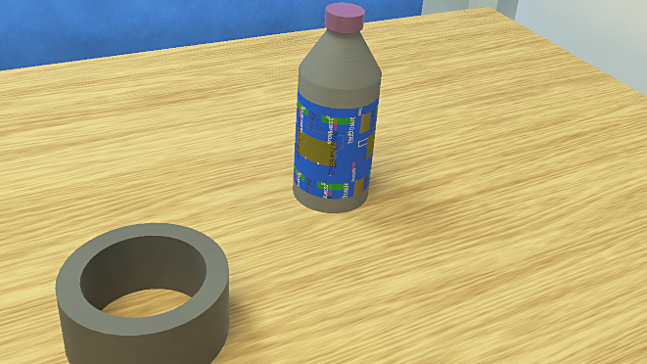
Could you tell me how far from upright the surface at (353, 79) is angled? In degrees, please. approximately 31°
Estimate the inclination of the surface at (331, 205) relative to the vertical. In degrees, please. approximately 0°
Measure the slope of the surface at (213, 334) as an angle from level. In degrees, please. approximately 90°
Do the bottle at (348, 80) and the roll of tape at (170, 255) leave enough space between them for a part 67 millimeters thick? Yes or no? yes
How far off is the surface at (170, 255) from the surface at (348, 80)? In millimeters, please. approximately 181 millimeters
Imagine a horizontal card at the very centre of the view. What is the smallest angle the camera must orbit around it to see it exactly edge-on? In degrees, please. approximately 35°
